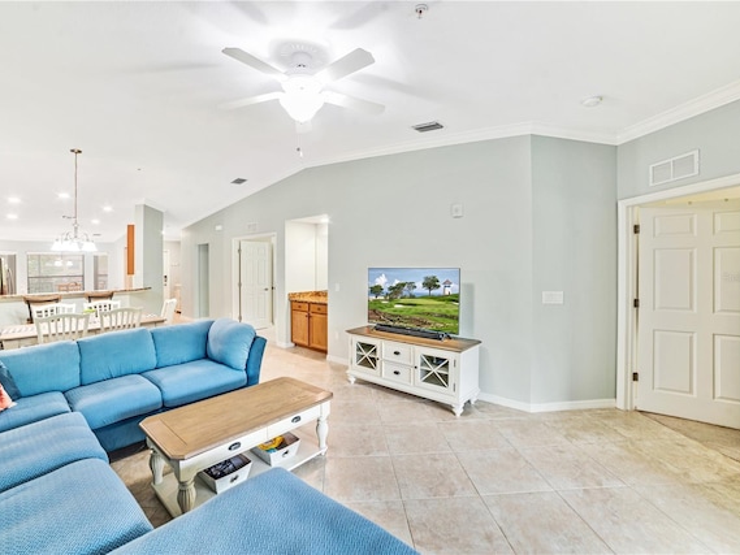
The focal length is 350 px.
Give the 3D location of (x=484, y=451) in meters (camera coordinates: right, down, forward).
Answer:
(0.85, 1.30, 2.65)

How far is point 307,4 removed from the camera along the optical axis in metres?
1.86

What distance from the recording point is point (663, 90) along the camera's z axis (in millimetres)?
2688

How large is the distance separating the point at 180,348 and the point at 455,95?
325 centimetres

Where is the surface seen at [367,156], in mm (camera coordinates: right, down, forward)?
(-42, -1528, 4413)

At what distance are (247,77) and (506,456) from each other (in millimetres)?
3393

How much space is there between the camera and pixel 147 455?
2439 mm

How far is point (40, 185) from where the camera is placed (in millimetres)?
4840

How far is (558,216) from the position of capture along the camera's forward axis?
343 centimetres

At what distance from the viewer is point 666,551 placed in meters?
1.77

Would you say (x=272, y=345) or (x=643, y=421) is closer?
(x=643, y=421)

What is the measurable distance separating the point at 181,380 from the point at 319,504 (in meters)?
1.90

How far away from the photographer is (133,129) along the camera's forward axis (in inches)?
132

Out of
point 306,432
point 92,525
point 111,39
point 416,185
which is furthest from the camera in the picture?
point 416,185

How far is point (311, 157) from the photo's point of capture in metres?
4.75

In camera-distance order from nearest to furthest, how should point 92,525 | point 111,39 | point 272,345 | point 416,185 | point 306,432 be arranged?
1. point 92,525
2. point 111,39
3. point 306,432
4. point 416,185
5. point 272,345

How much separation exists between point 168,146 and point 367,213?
2.43 metres

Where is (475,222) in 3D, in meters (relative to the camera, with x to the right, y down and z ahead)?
(1.09, -0.57, 3.69)

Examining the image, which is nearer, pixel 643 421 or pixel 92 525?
pixel 92 525

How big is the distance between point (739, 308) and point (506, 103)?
260cm

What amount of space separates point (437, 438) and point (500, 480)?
2.00 ft

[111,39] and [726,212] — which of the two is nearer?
[111,39]

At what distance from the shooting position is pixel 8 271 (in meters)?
8.27
